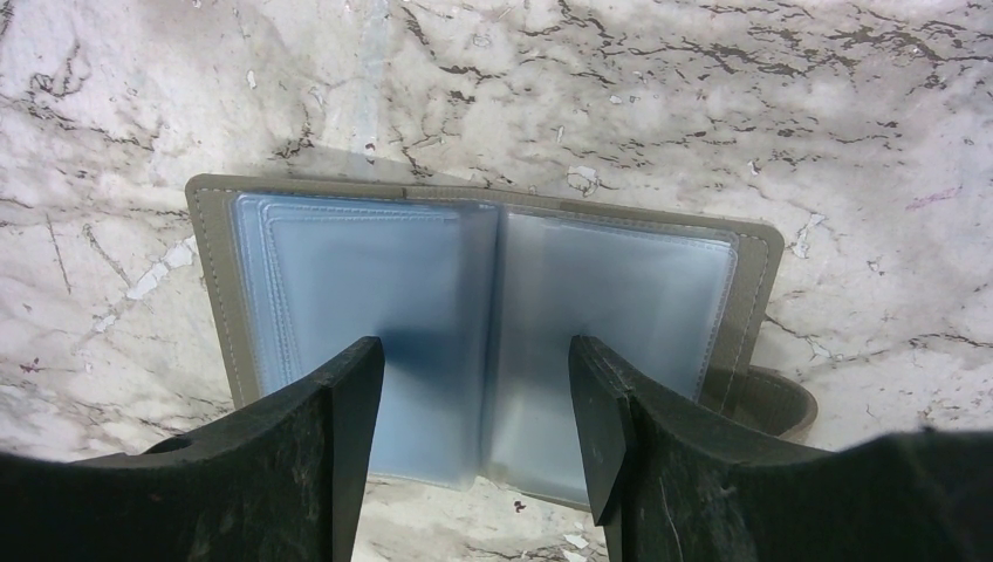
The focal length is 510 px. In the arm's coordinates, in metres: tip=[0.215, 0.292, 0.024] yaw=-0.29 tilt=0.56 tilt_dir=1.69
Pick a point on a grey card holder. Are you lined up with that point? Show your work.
Grey card holder: at (473, 274)
Spot straight below the gripper: (477, 346)
Offset right in the picture ≈ -0.001 m
Offset up in the picture ≈ 0.023 m
Picture right, in the arm's axes = (cos(yaw), sin(yaw)) = (cos(-0.29), sin(-0.29)) = (0.958, -0.286)
Picture up, in the arm's axes = (-sin(yaw), cos(yaw)) = (0.286, 0.958)
Move = offset right · picture right + offset up · picture up = -0.001 · (0.958, -0.286) + 0.023 · (0.286, 0.958) = (0.006, 0.022) m
New position = tip + move = (0.215, 0.292) + (0.006, 0.022) = (0.221, 0.314) m
Length of the move = √(0.006² + 0.022²) = 0.023 m
Lined up (within 0.02 m)? 0.023 ≥ 0.02, so no
